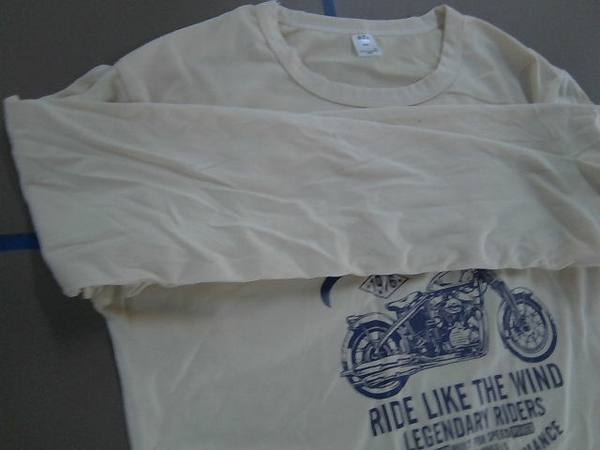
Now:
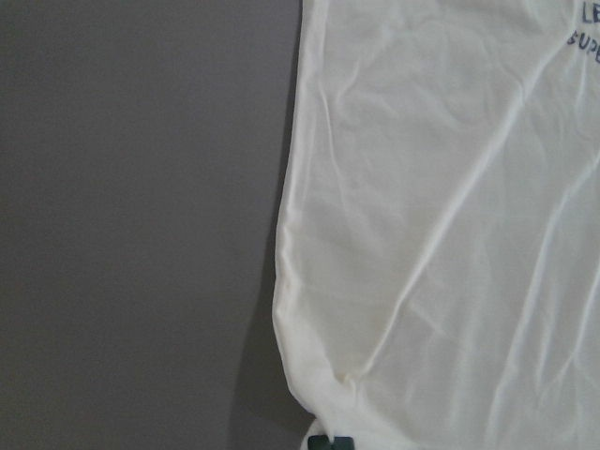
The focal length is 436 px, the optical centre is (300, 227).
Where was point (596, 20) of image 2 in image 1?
out of view
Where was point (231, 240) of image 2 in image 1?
out of view
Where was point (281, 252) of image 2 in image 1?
out of view
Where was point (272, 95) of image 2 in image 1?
out of view
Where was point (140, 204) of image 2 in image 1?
out of view
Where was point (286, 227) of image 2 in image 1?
out of view
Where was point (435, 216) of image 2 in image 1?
out of view
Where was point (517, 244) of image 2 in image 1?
out of view
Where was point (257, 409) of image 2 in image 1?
out of view
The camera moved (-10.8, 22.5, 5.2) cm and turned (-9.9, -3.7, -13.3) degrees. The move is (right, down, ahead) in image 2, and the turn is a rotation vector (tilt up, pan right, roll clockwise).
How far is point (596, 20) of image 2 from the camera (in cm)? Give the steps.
Same point in image 1: out of view, so can't triangulate
Depth by eye ≈ 23.9 cm
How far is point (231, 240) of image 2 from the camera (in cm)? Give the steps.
Same point in image 1: out of view, so can't triangulate
Depth by eye ≈ 19.1 cm
